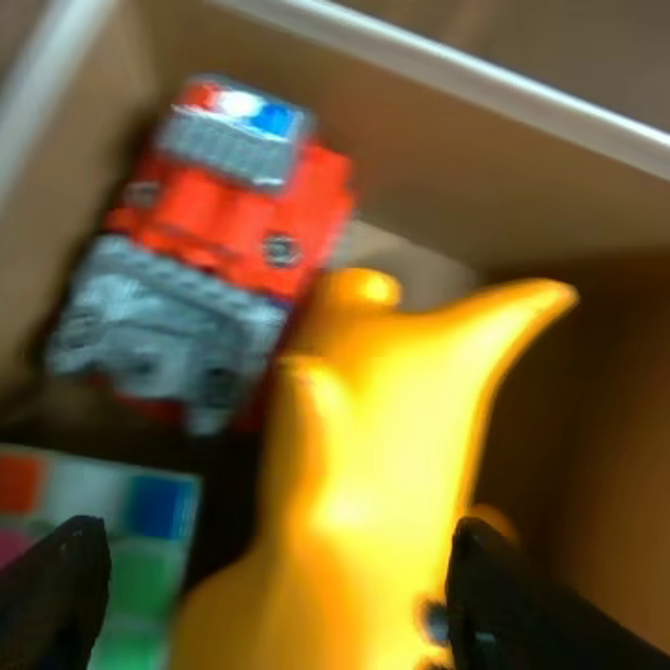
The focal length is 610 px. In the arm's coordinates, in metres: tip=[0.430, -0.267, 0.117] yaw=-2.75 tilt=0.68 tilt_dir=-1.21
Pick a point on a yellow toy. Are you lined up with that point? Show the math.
Yellow toy: pixel (393, 373)
Going straight down, the gripper lands at: (258, 528)
Offset right in the image ≈ 0.032 m
Offset up in the image ≈ 0.035 m
Image right, in the arm's axes = (cos(yaw), sin(yaw)) = (cos(-2.75), sin(-2.75)) = (-0.924, -0.382)
Image up, in the arm's axes = (-sin(yaw), cos(yaw)) = (0.382, -0.924)
Move = offset right × image right + offset up × image up = 0.032 × (-0.924, -0.382) + 0.035 × (0.382, -0.924) = (-0.016, -0.045) m
Target = tip + move = (0.430, -0.267) + (-0.016, -0.045) = (0.414, -0.312) m
Length of the move = √((-0.016)² + (-0.045)²) = 0.048 m
Lined up (within 0.02 m)? 0.048 ≥ 0.02, so no
